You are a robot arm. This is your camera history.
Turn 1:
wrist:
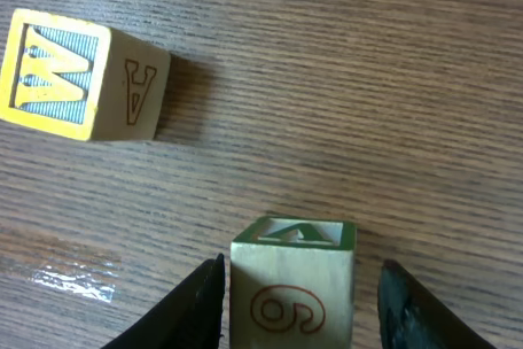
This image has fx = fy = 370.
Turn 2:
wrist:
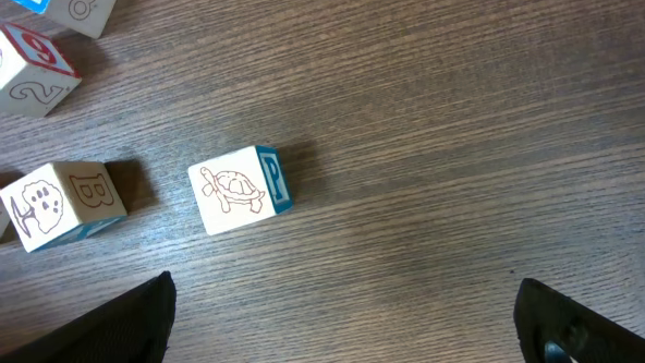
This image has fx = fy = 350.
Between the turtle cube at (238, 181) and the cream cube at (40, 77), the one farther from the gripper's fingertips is the cream cube.
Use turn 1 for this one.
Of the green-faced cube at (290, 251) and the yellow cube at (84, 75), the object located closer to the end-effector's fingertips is the green-faced cube.
